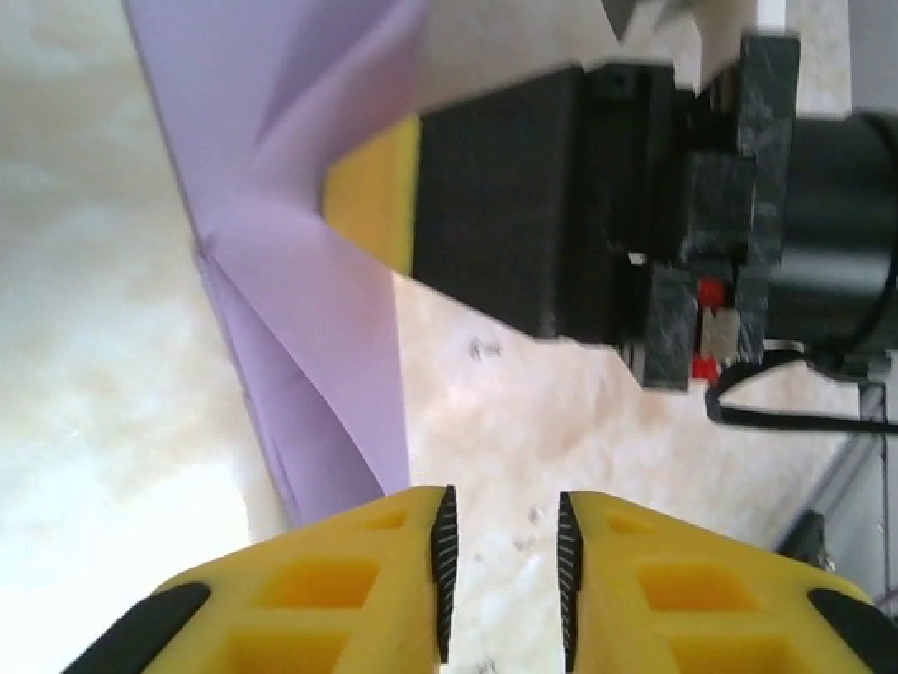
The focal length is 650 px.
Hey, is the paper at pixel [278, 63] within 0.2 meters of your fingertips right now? yep
